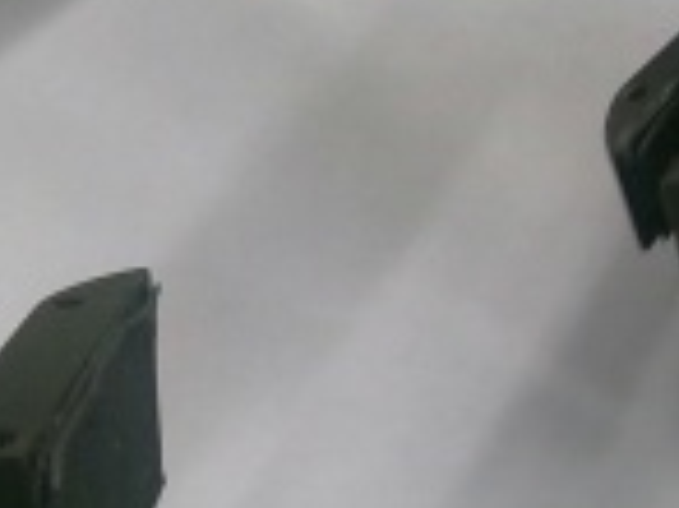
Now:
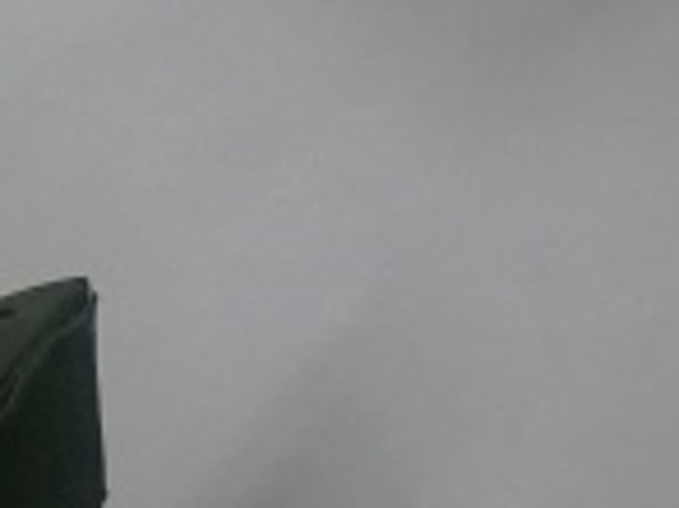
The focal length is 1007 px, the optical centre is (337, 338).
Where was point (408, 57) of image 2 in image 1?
[202, 374]
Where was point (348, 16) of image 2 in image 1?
hidden
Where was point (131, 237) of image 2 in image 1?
out of view
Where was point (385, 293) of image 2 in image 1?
out of view
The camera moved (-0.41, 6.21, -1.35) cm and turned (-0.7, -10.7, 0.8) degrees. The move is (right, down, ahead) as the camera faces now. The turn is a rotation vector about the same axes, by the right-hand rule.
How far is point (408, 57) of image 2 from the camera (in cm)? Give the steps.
In image 1: (202, 374)
Lens distortion: small
Without the rotation = (202, 374) rotated by (0.7, 10.7, -0.8) degrees = (391, 362)
Parallax in y = 362 − 57 = 305 px
Pixels from centre = 362 − 338 = 24 px
Depth = (focal length × move down − pixels from centre × move ahead) ÷ parallax = (1007 × 6.21 − 24 × (-1.35)) ÷ 305 = (6253.47 − (-32.4)) ÷ 305 = 6285.87 ÷ 305 = 20.6 cm
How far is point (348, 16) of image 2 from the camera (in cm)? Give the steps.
In image 1: hidden, so can't triangulate
Depth ≈ 20.8 cm
